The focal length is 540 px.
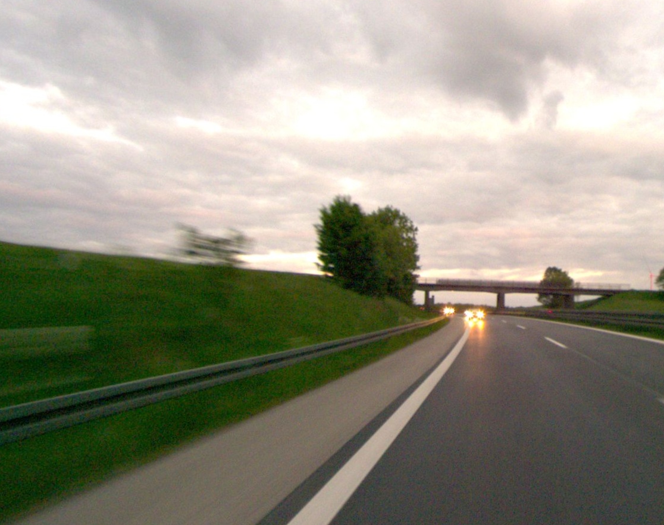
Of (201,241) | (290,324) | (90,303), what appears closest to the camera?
(90,303)

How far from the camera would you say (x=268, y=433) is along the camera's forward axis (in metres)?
7.94

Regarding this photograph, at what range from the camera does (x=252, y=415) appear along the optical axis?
352 inches

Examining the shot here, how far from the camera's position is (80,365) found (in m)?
10.9

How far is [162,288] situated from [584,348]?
555 inches

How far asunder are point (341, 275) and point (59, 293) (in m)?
33.4

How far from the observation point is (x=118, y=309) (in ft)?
50.0

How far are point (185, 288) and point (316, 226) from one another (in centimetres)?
2886

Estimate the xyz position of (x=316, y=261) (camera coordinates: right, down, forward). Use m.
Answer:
(-0.65, -0.05, 47.96)

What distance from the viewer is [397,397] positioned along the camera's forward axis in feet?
33.0

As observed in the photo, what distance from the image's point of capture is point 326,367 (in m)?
13.5

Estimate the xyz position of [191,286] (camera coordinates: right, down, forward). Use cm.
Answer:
(-429, 88, 2058)

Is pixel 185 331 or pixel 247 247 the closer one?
pixel 185 331

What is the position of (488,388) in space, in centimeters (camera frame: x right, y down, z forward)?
(309, 249, 1027)

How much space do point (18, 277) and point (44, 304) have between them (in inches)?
62.3

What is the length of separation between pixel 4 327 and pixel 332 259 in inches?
1408

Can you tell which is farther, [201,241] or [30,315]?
[201,241]

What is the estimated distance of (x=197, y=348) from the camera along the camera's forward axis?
14.8 metres

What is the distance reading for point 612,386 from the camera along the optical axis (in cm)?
968

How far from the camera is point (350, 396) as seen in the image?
414 inches

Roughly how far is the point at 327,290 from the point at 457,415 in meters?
27.4

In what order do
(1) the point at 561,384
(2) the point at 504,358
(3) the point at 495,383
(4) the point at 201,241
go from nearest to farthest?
(1) the point at 561,384 → (3) the point at 495,383 → (2) the point at 504,358 → (4) the point at 201,241

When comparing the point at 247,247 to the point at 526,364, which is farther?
the point at 247,247
